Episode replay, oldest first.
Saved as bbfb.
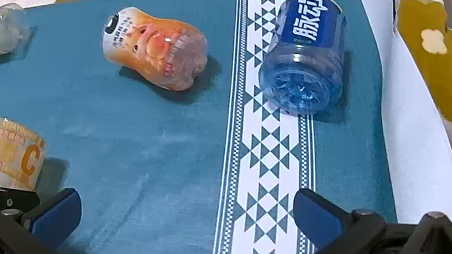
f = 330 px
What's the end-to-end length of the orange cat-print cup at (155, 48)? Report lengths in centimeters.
9.9
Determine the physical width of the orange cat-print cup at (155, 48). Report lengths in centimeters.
5.5
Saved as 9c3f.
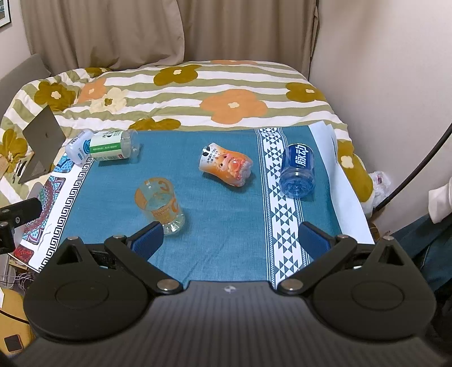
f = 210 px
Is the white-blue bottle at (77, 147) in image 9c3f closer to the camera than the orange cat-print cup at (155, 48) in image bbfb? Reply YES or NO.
NO
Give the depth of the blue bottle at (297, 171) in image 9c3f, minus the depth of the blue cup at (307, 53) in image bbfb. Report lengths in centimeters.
12.1
